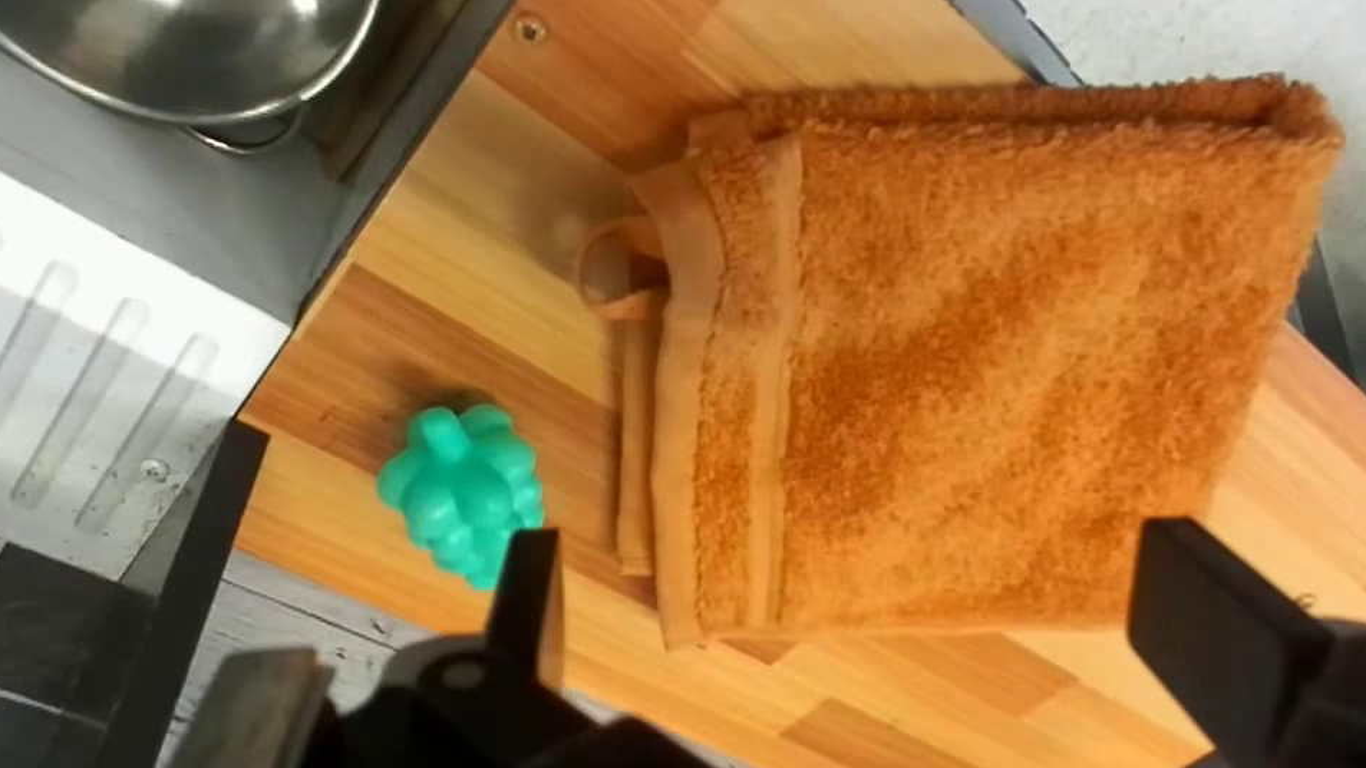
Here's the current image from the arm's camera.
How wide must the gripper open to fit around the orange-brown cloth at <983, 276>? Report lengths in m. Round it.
~0.16 meters.
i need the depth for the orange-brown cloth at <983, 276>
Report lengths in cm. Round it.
~26 centimeters.
